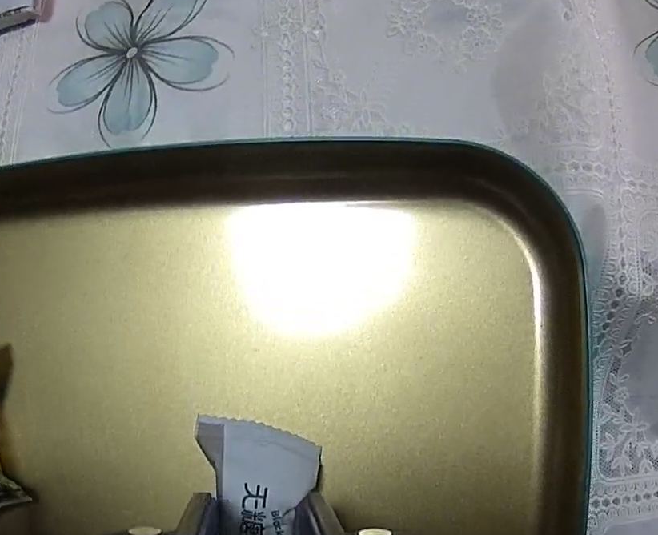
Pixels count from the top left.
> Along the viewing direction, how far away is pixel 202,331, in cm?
19.7 cm
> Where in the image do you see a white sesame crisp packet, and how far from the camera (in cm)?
257,501, 13.0 cm
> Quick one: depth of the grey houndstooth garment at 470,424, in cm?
I can't answer that: there isn't a grey houndstooth garment in the photo.
